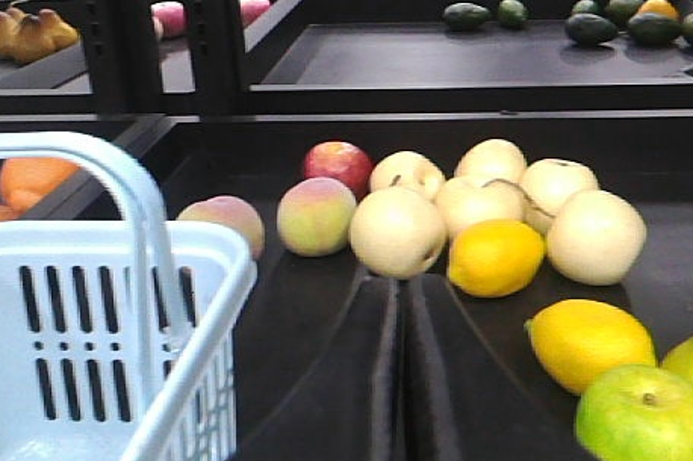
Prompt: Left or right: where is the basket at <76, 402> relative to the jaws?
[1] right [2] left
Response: 2

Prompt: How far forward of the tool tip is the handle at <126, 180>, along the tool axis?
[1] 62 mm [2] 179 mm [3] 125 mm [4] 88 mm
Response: 2

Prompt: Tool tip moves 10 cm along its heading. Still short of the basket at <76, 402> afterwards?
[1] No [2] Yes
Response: 2

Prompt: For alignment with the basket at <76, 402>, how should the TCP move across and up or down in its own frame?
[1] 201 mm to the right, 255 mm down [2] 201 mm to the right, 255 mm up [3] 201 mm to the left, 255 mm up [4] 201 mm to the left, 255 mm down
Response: 4

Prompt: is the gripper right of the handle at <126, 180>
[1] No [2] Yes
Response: 2

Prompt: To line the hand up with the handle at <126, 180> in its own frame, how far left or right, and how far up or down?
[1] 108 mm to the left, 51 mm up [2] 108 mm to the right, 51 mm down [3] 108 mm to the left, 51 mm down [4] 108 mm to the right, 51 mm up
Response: 3

